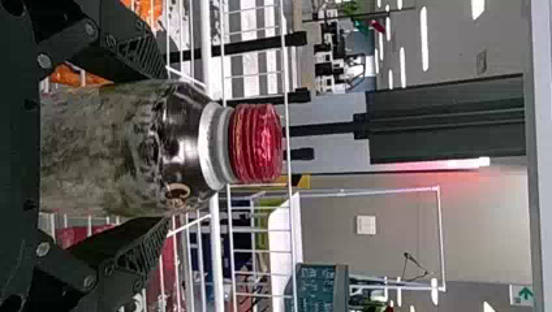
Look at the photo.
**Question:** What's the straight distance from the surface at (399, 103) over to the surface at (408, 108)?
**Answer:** 7.3 centimetres

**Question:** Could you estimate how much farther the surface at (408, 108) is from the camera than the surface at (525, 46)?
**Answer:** 88.6 centimetres

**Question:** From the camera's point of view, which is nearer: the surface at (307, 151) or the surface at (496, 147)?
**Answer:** The surface at (496, 147)

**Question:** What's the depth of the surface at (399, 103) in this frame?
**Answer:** 122.9 centimetres

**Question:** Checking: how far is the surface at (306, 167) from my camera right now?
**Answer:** 201.0 centimetres

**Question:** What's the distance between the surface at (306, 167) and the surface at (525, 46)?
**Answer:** 174.3 centimetres

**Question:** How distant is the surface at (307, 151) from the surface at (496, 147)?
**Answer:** 82.0 centimetres

